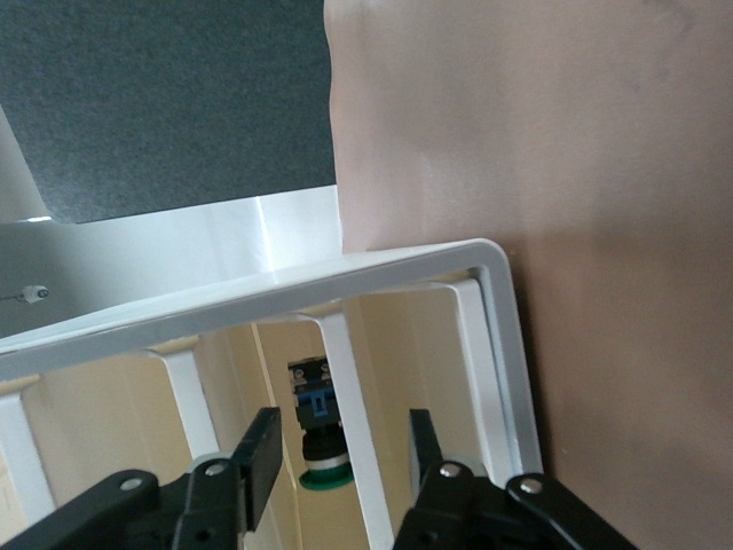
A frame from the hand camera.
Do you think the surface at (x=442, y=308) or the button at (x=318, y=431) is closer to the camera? Looks like the surface at (x=442, y=308).
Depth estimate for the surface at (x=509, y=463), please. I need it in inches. Around 8.6 inches.
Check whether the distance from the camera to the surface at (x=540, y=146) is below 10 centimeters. no
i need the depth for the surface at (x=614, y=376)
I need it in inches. It's roughly 6.6 inches from the lens.
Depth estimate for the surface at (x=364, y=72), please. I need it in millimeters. It's 405 millimeters away.
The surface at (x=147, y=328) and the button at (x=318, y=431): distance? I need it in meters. Best guess: 0.134 meters.
